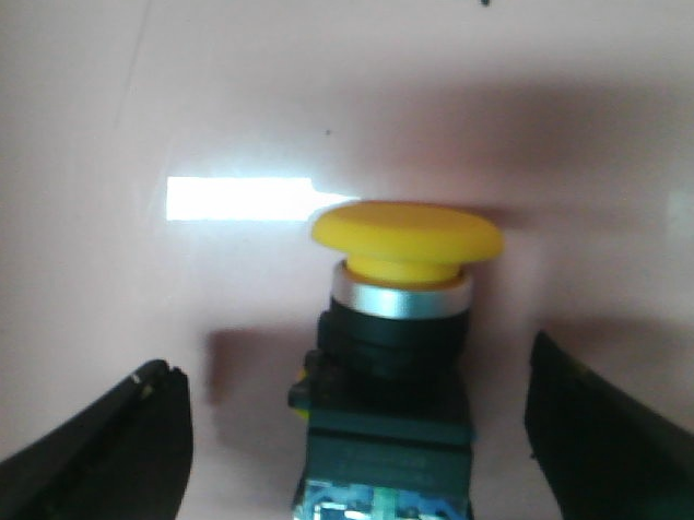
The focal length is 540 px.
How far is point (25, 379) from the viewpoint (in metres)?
0.15

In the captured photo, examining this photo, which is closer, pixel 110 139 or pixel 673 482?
pixel 673 482

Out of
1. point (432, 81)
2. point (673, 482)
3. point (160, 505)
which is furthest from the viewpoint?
point (432, 81)

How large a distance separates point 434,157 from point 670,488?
0.280ft

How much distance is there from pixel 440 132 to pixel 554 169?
0.03 m

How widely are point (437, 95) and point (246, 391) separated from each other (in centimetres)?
9.1

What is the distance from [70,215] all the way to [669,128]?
150 mm

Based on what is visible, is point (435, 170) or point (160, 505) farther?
point (435, 170)

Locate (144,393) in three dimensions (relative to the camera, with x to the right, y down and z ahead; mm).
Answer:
(-36, 24, 98)

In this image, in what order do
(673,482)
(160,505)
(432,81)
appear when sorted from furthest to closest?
(432,81) → (160,505) → (673,482)

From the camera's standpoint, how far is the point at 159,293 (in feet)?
0.47

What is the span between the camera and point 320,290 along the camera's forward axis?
13.9cm

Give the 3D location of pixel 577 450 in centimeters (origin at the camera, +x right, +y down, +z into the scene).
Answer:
(4.0, 3.3, 9.5)

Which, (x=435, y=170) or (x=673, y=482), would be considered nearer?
(x=673, y=482)

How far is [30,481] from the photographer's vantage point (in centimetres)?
7.2

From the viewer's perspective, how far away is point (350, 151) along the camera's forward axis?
0.439 feet

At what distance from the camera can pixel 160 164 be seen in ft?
0.45

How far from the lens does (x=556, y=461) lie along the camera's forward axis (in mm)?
103

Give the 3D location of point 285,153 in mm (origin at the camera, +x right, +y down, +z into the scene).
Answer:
(-15, -27, 135)

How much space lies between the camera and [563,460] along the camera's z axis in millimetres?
100

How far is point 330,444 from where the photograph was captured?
0.11m

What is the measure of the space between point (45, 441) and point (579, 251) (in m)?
0.12

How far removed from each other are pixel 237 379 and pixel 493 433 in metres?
0.07
